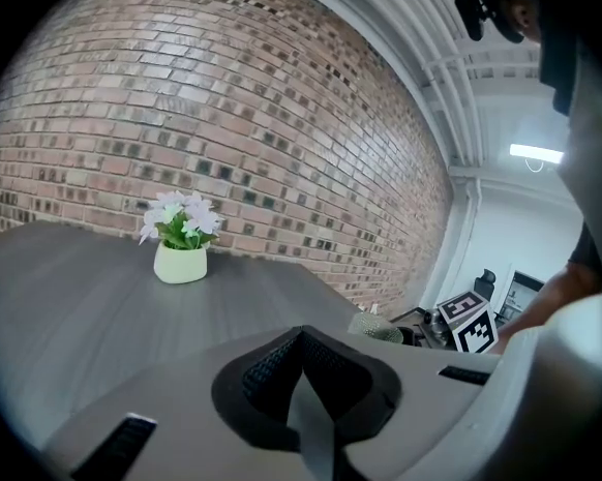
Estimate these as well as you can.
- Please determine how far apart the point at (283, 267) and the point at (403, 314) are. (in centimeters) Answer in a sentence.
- That's roughly 248.0 cm.
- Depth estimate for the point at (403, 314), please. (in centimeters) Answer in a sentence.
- I'd say 207.3 cm.
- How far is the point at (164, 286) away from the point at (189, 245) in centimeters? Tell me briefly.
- Approximately 10.5 cm.
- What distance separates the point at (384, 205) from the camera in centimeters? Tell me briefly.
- 101.6 cm.
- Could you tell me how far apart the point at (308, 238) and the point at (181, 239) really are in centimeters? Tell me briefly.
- ~56.0 cm
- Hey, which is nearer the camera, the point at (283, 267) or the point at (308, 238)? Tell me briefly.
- The point at (283, 267), it seems.
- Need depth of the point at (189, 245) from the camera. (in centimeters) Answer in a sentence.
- Its depth is about 31.5 cm.
